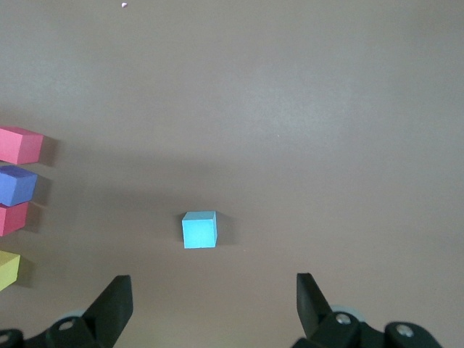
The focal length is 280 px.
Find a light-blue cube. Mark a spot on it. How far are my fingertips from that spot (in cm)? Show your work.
Where the fingertips would meet: pixel (215, 277), depth ≈ 16.4 cm
Light-blue cube: pixel (199, 224), depth ≈ 54.5 cm
Forward = object depth - fingertip depth = 54.5 - 16.4 = 38.1 cm
Right of the fingertips ≈ -5.7 cm
Down from the fingertips ≈ 3.6 cm
Distance = √(forward² + right² + down²) = √(38.1² + (-5.7)² + 3.6²) = 38.7 cm
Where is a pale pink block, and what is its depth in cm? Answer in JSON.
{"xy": [19, 144], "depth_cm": 52.3}
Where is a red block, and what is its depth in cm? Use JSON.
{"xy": [11, 215], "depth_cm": 56.3}
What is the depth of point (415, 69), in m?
0.549
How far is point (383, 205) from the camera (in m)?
0.594
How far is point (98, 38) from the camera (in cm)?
54.9
